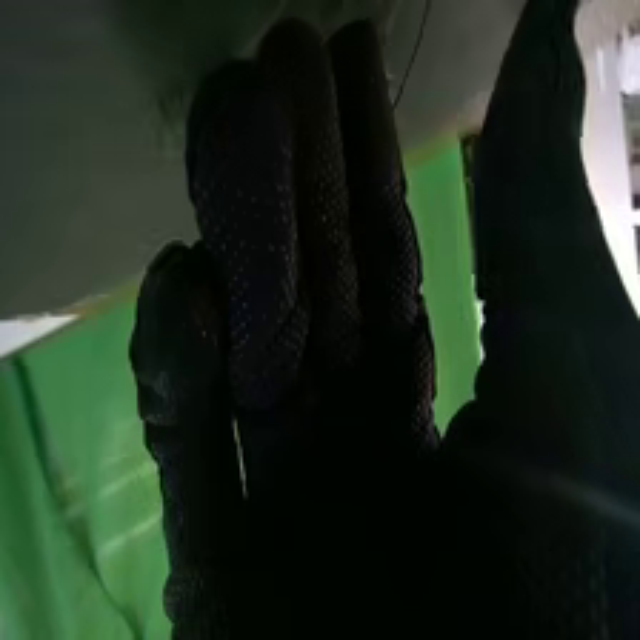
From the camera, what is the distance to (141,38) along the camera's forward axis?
0.315 ft

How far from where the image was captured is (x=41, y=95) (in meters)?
0.10

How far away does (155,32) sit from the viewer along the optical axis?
9.7cm

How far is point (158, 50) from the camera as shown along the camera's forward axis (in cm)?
10.2

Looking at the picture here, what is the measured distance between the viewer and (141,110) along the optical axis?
121mm

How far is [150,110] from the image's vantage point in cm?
12.3

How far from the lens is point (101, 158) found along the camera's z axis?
0.442ft

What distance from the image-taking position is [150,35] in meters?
0.10

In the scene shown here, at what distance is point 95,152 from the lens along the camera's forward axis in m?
0.13

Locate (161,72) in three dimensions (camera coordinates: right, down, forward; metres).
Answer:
(-0.056, -0.047, 0.110)

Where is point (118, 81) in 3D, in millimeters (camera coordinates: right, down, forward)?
(-67, -44, 105)
